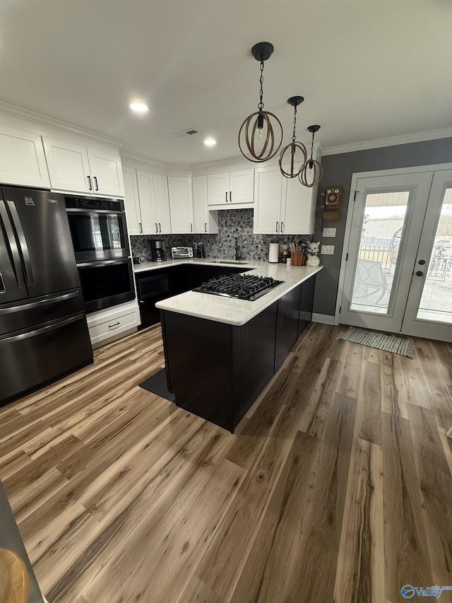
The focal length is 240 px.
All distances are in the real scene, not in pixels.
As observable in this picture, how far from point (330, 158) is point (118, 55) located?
9.12 ft

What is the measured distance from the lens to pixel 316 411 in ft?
6.69

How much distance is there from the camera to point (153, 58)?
4.99ft

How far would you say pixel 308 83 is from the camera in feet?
5.97

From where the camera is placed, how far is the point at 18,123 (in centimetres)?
213

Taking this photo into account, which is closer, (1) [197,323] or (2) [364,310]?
(1) [197,323]

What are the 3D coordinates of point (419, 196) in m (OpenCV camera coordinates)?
(2.33, -1.27, 2.95)

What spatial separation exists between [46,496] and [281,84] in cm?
312

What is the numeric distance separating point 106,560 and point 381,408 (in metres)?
2.10

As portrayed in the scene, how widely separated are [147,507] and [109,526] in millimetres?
191

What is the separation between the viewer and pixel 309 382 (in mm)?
2406

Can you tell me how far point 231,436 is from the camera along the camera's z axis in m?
1.79

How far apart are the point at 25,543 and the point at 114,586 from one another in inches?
20.4

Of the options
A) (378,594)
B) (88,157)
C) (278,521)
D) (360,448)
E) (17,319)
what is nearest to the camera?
(378,594)

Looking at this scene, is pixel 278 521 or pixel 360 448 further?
pixel 360 448

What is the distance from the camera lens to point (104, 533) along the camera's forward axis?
4.04 ft

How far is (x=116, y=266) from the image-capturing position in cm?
305

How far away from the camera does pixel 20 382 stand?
2.16 meters

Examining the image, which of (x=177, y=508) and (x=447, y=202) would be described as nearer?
(x=177, y=508)

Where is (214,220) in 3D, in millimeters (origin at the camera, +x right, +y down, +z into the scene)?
(-207, -1440, 4336)

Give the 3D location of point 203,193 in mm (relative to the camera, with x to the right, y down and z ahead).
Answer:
(-374, -1819, 4117)

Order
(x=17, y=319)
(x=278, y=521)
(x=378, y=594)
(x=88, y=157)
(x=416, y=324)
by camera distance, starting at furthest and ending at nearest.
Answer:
1. (x=416, y=324)
2. (x=88, y=157)
3. (x=17, y=319)
4. (x=278, y=521)
5. (x=378, y=594)

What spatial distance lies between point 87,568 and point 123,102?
3000mm
